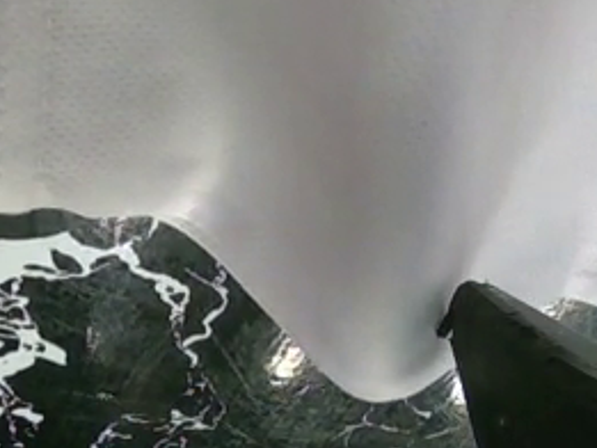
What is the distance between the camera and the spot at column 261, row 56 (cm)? 13.9 cm.
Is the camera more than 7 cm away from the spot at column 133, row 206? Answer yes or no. Yes.
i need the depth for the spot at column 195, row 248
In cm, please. 17.2 cm.
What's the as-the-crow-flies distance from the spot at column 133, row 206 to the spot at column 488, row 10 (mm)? 68 mm.
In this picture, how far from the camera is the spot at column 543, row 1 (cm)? 13.9 cm.
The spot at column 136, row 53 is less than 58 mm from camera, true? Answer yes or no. No.
